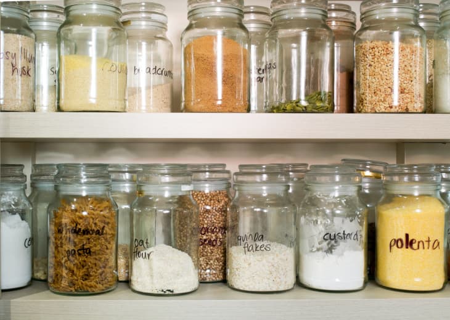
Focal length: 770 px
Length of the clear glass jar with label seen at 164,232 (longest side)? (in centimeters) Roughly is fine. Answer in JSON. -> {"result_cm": 19}
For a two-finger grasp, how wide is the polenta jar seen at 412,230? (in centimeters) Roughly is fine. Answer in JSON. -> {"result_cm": 10}
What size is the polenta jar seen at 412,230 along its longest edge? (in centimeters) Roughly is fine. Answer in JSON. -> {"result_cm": 18}
